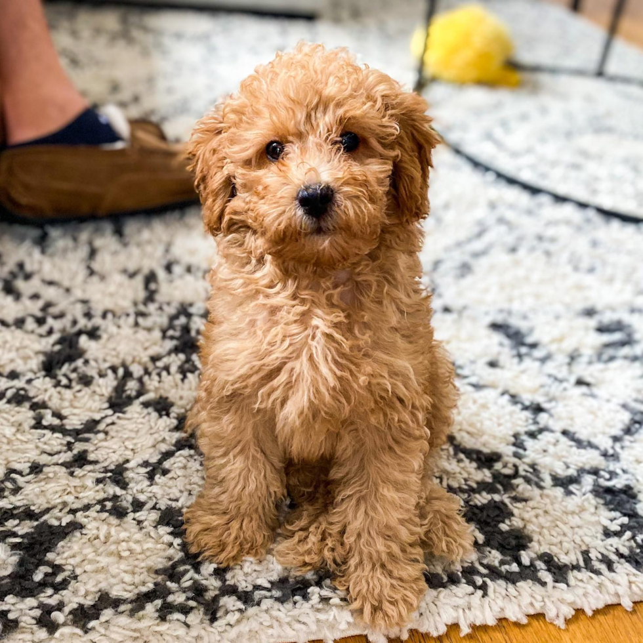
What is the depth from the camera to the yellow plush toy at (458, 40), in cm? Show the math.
Edges: (410, 46), (514, 46)
Real size parallel to the image plane ~ 15.5 cm
Apparent size = 514 - 410 = 104 px
Focal length ~ 920 px
Depth = focal length * real size / apparent size = 920 * 15.5 / 104 = 137.1 cm
